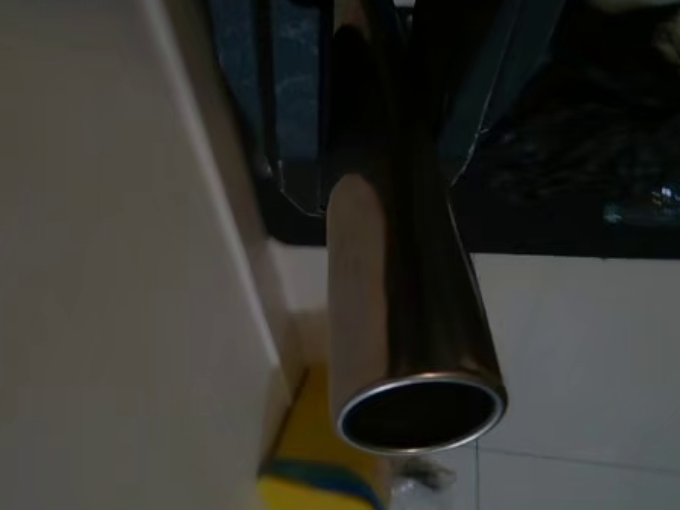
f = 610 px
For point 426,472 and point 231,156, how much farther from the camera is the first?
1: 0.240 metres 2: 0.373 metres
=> 2
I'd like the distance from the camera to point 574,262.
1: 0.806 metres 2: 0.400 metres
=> 1
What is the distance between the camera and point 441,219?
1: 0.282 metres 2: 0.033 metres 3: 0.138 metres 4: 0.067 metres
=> 4
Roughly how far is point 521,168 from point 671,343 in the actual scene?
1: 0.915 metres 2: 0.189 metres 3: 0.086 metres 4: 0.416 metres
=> 4
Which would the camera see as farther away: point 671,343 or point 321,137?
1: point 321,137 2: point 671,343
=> 2
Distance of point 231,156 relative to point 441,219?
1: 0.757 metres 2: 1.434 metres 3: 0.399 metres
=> 1
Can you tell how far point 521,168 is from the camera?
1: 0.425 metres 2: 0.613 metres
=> 2
